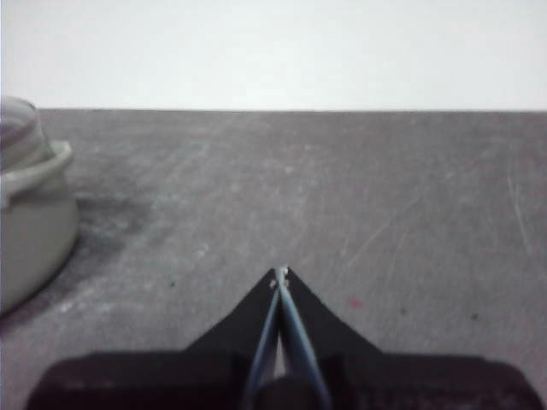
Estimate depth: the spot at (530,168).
~50.3 centimeters
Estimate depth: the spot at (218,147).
~62.0 centimeters
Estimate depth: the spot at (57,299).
~33.5 centimeters
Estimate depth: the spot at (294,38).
~70.9 centimeters
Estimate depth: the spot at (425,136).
~61.8 centimeters
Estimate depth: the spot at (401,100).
~73.3 centimeters
